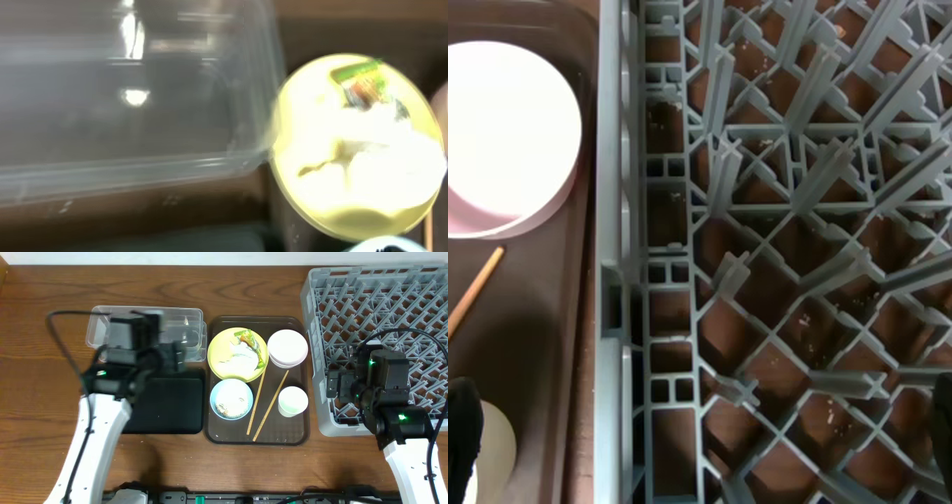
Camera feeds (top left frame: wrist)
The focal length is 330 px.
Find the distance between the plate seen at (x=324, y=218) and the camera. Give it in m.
0.30 m
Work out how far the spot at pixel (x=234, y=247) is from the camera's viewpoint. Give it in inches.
11 in
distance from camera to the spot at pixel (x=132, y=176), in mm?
283 mm
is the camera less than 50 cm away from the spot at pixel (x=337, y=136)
yep
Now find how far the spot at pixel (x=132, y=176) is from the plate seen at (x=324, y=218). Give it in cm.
18 cm
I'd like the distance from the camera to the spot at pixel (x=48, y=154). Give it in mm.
288 mm
